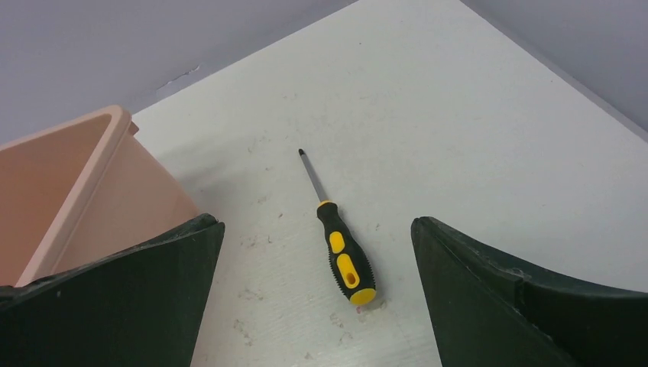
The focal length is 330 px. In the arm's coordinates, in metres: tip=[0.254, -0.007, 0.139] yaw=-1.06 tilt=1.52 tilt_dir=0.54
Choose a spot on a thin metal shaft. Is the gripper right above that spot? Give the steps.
Thin metal shaft: pixel (320, 193)
Going straight down, the gripper lands at: (383, 308)
Gap right in the picture ≈ -0.052 m
Gap up in the picture ≈ 0.121 m
Picture right, in the arm's axes = (cos(yaw), sin(yaw)) = (cos(-1.06), sin(-1.06)) = (0.489, -0.872)
Picture up, in the arm's axes = (-sin(yaw), cos(yaw)) = (0.872, 0.489)
Move = gap right × picture right + gap up × picture up = -0.052 × (0.489, -0.872) + 0.121 × (0.872, 0.489) = (0.080, 0.105) m
Goal = tip + move = (0.254, -0.007) + (0.080, 0.105) = (0.334, 0.098) m
Distance to move = √(0.080² + 0.105²) = 0.132 m
Lined up (within 0.02 m)? 0.132 ≥ 0.02, so no
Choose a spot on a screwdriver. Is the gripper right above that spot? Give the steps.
Screwdriver: pixel (347, 258)
Going straight down, the gripper lands at: (383, 308)
Gap right in the picture ≈ -0.019 m
Gap up in the picture ≈ 0.032 m
Picture right, in the arm's axes = (cos(yaw), sin(yaw)) = (cos(-1.06), sin(-1.06)) = (0.489, -0.872)
Picture up, in the arm's axes = (-sin(yaw), cos(yaw)) = (0.872, 0.489)
Move = gap right × picture right + gap up × picture up = -0.019 × (0.489, -0.872) + 0.032 × (0.872, 0.489) = (0.019, 0.032) m
Goal = tip + move = (0.254, -0.007) + (0.019, 0.032) = (0.273, 0.025) m
Distance to move = √(0.019² + 0.032²) = 0.037 m
Lined up (within 0.02 m)? 0.037 ≥ 0.02, so no
